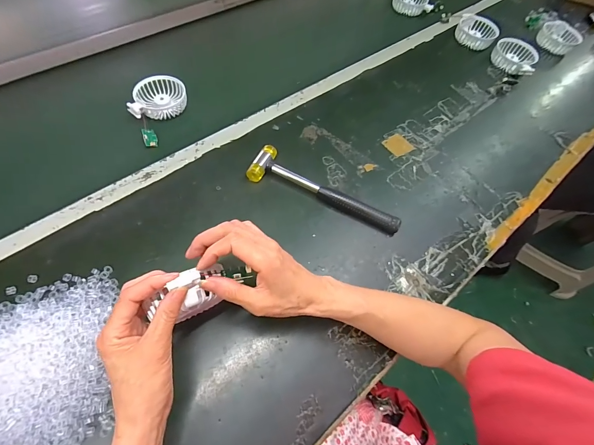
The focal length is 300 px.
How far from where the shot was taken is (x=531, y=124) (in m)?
0.63

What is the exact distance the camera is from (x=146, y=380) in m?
0.25

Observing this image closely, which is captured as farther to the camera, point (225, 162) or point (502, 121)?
point (502, 121)

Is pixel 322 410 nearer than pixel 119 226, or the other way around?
pixel 322 410

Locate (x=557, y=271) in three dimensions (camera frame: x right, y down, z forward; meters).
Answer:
(0.952, 0.178, 1.146)

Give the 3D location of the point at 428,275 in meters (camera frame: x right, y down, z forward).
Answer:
(0.185, 0.075, 0.436)

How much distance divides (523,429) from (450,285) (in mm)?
233

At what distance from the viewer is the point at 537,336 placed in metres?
1.18

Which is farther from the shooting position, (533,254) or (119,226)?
(533,254)

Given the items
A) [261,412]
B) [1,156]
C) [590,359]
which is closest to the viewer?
[261,412]

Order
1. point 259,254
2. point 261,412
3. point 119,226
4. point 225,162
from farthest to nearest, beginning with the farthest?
point 225,162 → point 119,226 → point 261,412 → point 259,254

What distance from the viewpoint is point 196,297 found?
293 mm

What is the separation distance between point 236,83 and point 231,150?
0.47m

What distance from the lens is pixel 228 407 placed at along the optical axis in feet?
1.10

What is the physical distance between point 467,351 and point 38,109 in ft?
2.88

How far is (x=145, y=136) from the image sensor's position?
505 millimetres

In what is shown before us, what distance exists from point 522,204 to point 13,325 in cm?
72.4

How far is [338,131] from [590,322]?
1341mm

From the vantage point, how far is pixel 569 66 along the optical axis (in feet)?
2.75

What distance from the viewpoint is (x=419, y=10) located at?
2.637ft

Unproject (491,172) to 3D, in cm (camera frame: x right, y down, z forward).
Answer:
(35.4, -9.3, 56.5)

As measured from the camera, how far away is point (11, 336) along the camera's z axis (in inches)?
12.21

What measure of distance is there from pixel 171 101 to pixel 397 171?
0.43 m
